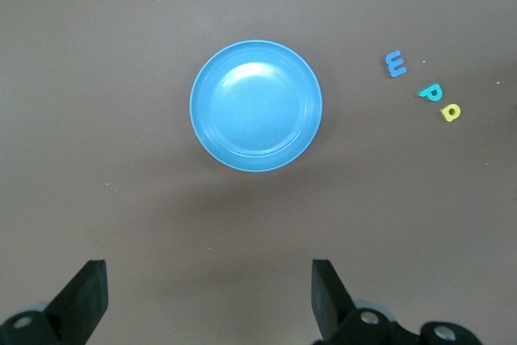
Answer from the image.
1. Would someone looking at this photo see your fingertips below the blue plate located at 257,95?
yes
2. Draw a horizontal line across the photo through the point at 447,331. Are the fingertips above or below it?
above
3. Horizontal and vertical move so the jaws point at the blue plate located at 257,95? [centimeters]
4.7 cm right; 9.1 cm up
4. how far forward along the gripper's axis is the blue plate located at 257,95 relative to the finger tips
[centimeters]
38.0 cm
